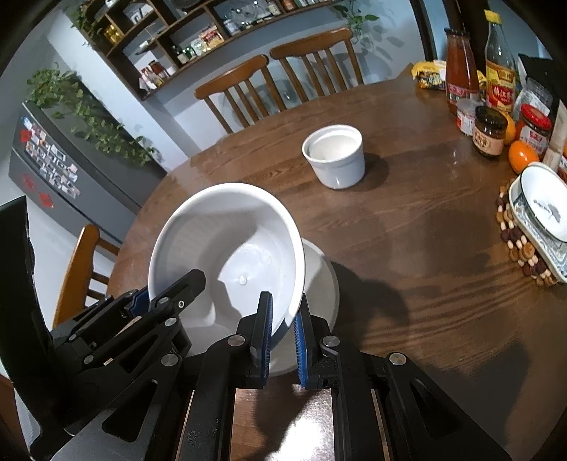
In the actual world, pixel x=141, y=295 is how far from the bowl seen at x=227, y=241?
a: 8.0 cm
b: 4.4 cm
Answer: a: 8.0 cm
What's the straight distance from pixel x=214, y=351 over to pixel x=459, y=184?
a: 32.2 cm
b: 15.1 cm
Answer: a: 32.2 cm
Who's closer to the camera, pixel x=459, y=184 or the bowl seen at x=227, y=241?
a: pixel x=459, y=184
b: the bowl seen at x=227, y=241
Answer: b: the bowl seen at x=227, y=241
